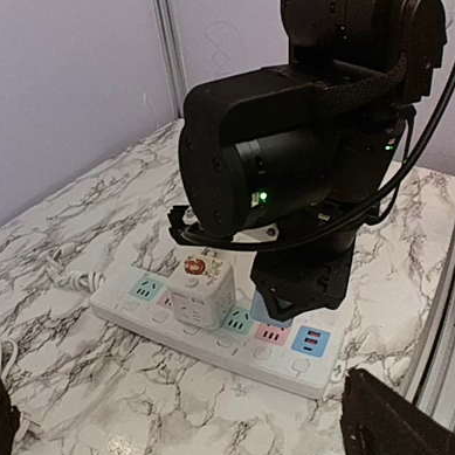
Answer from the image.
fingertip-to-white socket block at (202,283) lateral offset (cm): right: 3
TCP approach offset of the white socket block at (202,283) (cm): 26
